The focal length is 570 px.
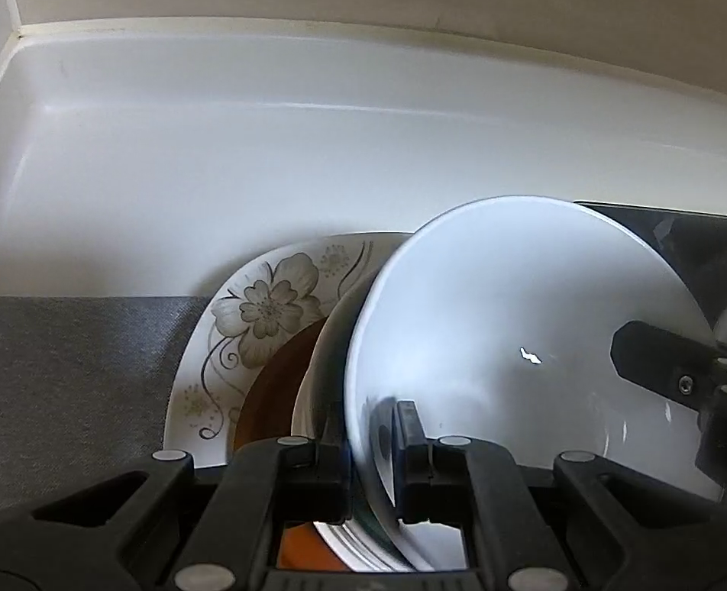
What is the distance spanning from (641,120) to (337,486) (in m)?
0.409

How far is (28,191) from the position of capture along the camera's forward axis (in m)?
0.295

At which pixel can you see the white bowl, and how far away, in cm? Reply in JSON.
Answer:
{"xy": [513, 334], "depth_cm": 18.1}

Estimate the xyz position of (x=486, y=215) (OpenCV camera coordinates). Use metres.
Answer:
(0.034, -0.022, 0.154)

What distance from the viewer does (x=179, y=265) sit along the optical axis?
11.30 inches

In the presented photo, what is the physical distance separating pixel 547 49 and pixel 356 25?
0.136m

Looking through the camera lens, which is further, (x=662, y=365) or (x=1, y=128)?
(x=1, y=128)

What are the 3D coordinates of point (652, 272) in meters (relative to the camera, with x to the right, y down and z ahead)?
(0.091, -0.007, 0.162)

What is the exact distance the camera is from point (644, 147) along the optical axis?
1.341ft

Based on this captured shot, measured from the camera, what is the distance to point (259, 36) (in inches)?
12.39

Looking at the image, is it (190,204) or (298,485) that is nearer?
(298,485)

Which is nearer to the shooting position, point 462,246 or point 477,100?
point 462,246

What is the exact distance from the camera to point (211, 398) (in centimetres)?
22.4

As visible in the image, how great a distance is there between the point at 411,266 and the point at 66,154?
0.270 meters

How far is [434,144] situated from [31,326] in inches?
10.57

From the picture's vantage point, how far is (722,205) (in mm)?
396

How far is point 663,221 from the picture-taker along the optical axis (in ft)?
1.203

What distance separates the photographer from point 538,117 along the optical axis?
388 mm
